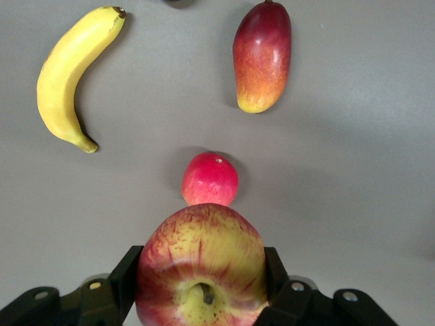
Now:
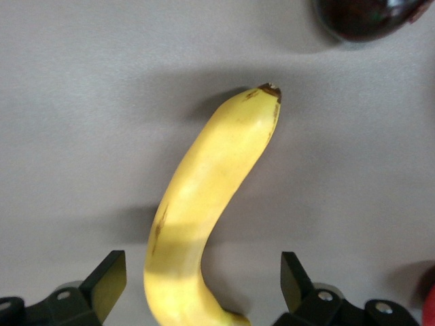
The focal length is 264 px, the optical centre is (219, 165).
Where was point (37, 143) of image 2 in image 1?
out of view
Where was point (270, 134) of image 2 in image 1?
[110, 29]
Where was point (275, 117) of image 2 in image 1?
[115, 23]
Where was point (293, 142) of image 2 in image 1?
[136, 48]
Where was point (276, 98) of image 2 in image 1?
[118, 14]
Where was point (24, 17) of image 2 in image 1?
out of view
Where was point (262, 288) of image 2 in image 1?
[107, 130]
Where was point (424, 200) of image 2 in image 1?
[203, 108]
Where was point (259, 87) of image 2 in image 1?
[113, 6]
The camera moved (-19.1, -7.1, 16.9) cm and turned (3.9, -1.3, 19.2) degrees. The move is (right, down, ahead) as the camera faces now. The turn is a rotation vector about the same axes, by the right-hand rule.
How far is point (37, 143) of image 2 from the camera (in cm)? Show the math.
In image 1: out of view, so can't triangulate
Depth ~ 17.2 cm
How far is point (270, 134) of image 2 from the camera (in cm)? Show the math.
In image 1: (110, 29)
Lens distortion: small
With the camera's turn undone = (110, 29) rotated by (-3.9, 1.3, -19.2) degrees = (85, 92)
Disparity in x = 85 - 270 = -185 px
Pixels from centre = 85 - 219 = -134 px
Depth = (focal length * move right - pixels from centre * move ahead) / disparity = (264 * (-19.1) - (-134) * 16.9) / (-185) = (-5042.4 - (-2264.6)) / (-185) = -2777.8 / (-185) = 15.0 cm
